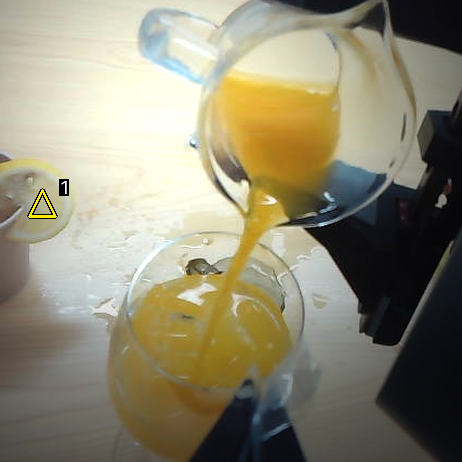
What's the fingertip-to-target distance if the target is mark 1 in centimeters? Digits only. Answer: 26.4
